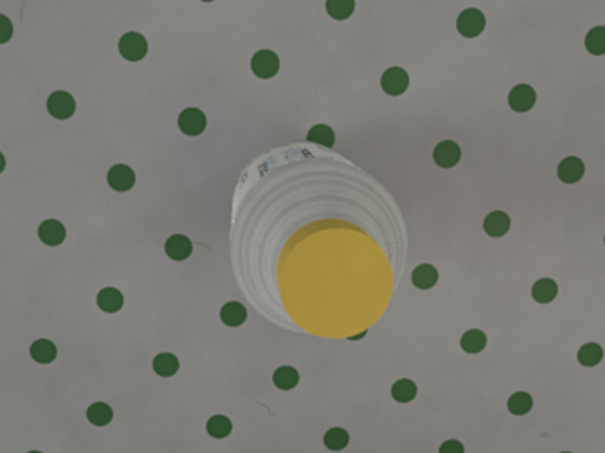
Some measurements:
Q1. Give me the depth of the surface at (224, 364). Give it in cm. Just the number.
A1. 30.2

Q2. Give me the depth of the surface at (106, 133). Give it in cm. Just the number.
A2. 27.6

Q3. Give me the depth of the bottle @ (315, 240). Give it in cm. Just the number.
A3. 16.9

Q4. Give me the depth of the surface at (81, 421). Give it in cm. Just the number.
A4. 30.2

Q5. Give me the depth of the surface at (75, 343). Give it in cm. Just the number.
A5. 29.4

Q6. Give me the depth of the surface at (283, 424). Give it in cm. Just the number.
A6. 31.1

